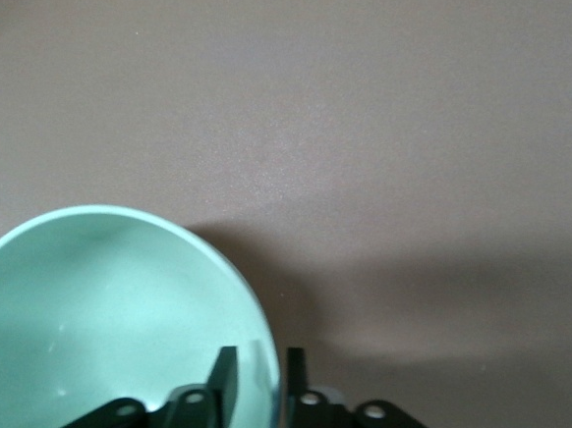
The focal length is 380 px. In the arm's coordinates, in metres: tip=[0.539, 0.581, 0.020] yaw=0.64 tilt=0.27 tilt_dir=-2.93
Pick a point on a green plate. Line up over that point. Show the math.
Green plate: at (103, 303)
Going straight down, the gripper lands at: (263, 370)
Gap right in the image: about -0.082 m
Gap up in the image: about 0.025 m
Image right, in the arm's axes = (cos(yaw), sin(yaw)) = (cos(0.64), sin(0.64)) = (0.802, 0.597)
Image up, in the arm's axes = (-sin(yaw), cos(yaw)) = (-0.597, 0.802)
Move = gap right * image right + gap up * image up = -0.082 * (0.802, 0.597) + 0.025 * (-0.597, 0.802) = (-0.081, -0.029) m
New position = tip + move = (0.539, 0.581) + (-0.081, -0.029) = (0.458, 0.552) m
Distance to move = sqrt((-0.081)^2 + (-0.029)^2) = 0.086 m
Already lined up (within 0.02 m)? 0.086 >= 0.02, so no
